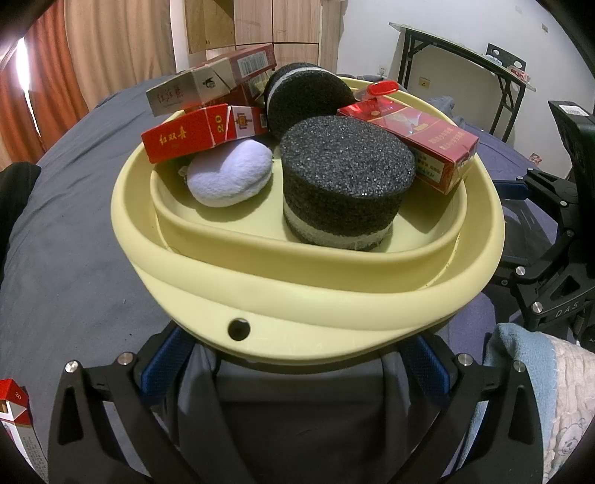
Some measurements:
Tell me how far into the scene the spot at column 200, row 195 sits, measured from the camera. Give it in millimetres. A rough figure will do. 108 mm
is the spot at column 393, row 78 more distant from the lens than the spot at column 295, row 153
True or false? True
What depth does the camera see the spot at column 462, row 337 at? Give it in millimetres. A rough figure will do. 94 mm
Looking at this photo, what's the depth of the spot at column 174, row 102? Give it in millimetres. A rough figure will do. 94 mm
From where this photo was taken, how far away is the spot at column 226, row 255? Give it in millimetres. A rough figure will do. 88 mm
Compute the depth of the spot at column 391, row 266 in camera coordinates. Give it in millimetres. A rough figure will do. 79 mm
